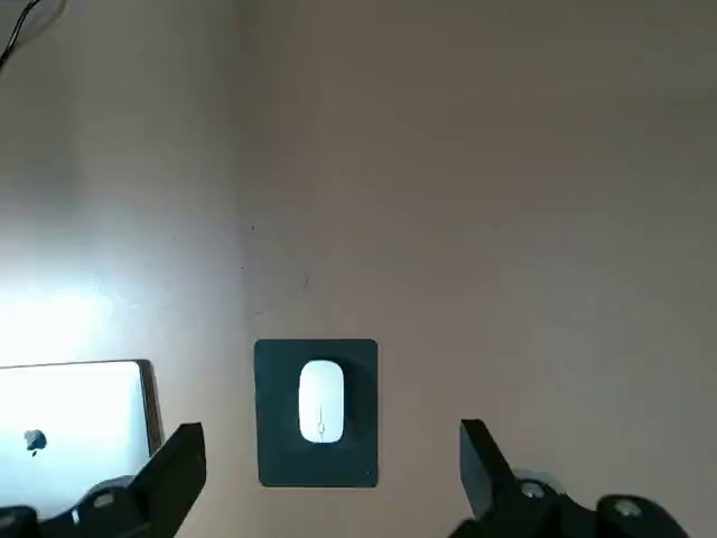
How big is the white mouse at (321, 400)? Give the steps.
Physical size: about 11.0 cm
Endpoints: (321, 360), (321, 442)
Apparent size = 442 - 360 = 82 px
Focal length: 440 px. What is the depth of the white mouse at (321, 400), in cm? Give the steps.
Distance = focal length * physical size / apparent size = 440 * 11.0 / 82 = 59.0 cm
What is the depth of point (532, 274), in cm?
55.8
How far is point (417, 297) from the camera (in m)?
0.565
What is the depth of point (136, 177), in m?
0.559
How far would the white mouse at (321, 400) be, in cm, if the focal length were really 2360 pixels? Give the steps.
Distance = focal length * physical size / apparent size = 2360 * 11.0 / 82 = 316.6 cm
